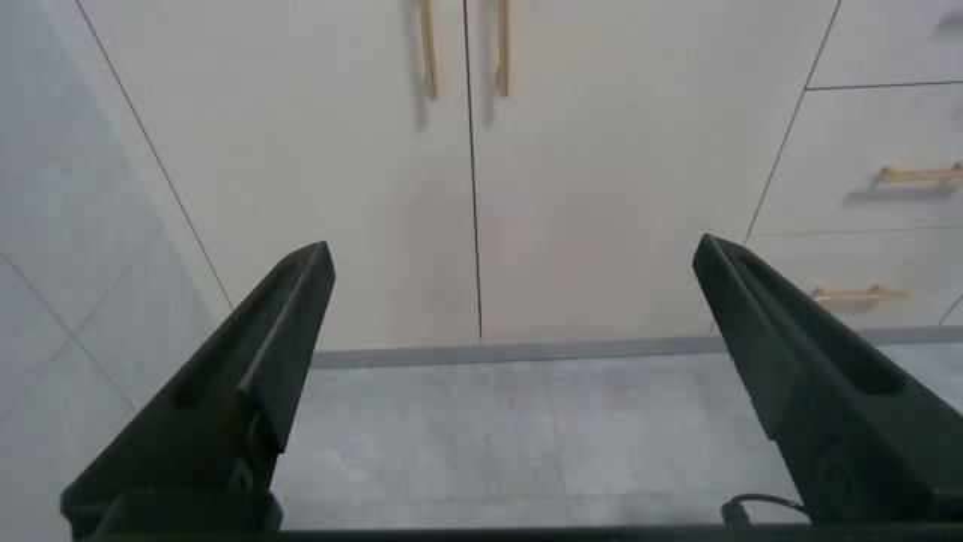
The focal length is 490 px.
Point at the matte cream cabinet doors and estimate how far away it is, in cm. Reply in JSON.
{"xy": [634, 164], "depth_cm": 66.3}
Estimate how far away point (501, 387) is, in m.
0.963
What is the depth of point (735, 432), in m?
0.865
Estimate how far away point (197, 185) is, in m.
0.661
